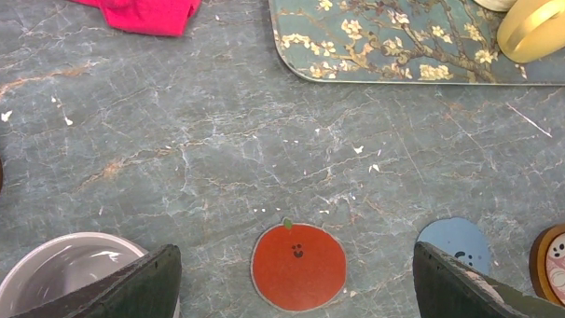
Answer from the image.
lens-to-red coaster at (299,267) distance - 359 mm
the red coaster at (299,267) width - 87 mm
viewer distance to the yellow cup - 402 mm
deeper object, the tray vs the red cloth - the tray
